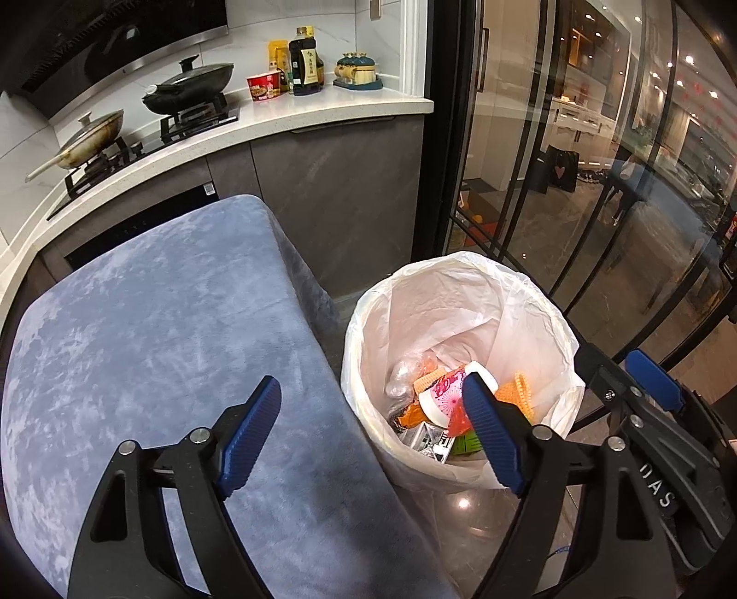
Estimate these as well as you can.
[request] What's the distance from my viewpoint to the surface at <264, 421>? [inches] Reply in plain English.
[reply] The surface at <264, 421> sits about 3.6 inches away.
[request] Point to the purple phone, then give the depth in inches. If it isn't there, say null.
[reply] null
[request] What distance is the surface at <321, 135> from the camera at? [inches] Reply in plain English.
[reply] It's roughly 25.5 inches from the lens.
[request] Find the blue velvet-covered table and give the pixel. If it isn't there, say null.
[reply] <161, 323>
